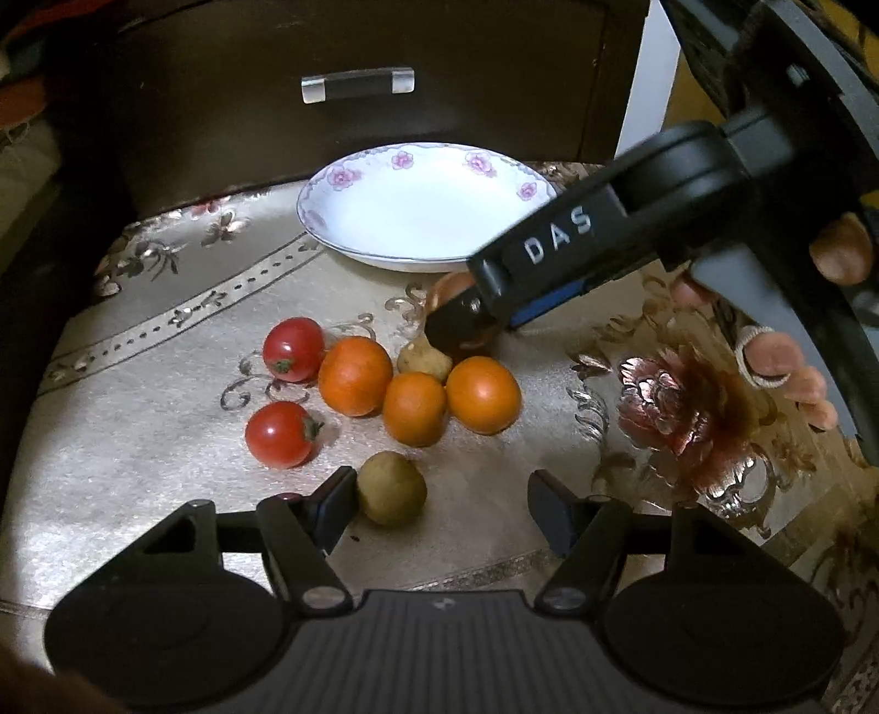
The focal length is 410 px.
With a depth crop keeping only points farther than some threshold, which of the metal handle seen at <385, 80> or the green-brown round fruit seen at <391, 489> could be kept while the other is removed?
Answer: The metal handle
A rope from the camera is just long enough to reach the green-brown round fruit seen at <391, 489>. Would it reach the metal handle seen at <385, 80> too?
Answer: No
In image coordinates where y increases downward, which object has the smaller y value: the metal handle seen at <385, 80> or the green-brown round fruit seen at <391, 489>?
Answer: The metal handle
